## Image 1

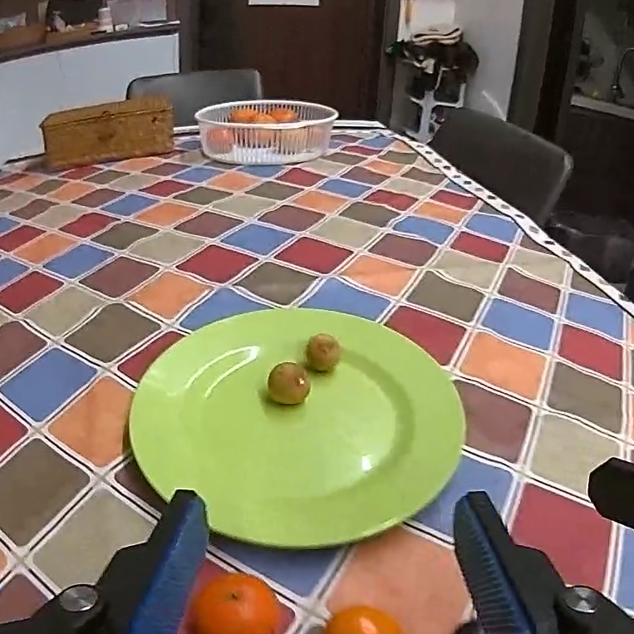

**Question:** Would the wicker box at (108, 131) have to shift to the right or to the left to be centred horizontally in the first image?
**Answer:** right

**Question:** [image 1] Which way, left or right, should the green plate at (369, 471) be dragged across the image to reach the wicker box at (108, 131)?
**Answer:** left

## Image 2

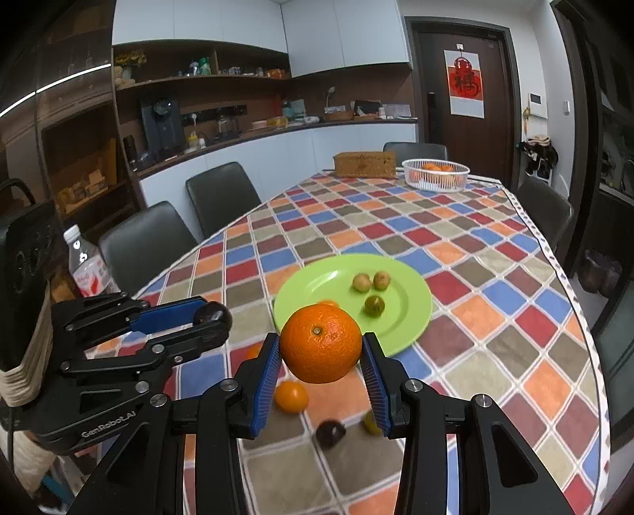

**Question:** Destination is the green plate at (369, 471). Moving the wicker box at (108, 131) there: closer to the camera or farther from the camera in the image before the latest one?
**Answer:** closer

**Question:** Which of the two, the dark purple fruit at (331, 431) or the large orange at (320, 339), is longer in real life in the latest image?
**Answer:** the large orange

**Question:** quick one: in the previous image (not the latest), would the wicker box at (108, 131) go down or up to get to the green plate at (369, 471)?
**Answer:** down

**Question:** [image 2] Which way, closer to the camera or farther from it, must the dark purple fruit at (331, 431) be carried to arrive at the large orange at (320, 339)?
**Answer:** closer

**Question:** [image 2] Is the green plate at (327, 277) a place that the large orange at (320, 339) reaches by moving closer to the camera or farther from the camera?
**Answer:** farther

